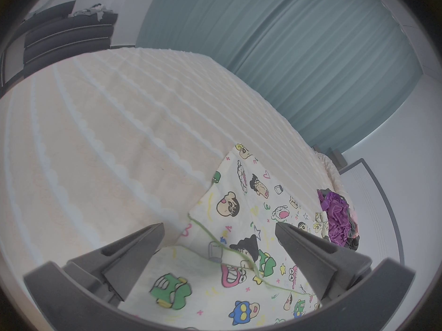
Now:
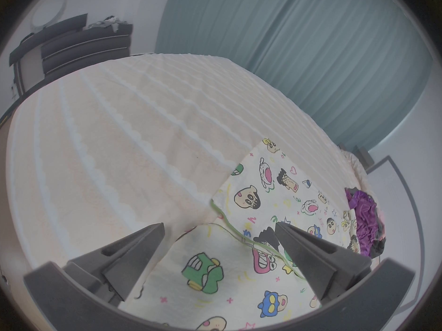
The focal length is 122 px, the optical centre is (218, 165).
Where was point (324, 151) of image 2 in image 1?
[299, 154]
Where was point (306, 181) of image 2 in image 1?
[279, 186]
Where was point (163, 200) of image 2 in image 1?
[126, 218]
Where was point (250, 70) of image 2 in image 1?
[231, 69]
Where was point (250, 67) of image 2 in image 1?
[231, 67]
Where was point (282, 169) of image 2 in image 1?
[253, 175]
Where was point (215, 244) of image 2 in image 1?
[181, 261]
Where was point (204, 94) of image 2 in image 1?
[177, 96]
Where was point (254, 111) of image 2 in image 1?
[230, 115]
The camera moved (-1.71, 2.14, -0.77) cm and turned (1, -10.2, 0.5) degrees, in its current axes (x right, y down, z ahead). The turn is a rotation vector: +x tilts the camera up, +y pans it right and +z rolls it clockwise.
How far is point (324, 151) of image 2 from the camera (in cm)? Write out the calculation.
In image 1: (299, 154)
Lens distortion: too large to triangulate
Depth ≈ 52.3 cm
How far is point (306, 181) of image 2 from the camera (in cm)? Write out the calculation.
In image 1: (279, 186)
Lens distortion: too large to triangulate
Depth ≈ 26.8 cm
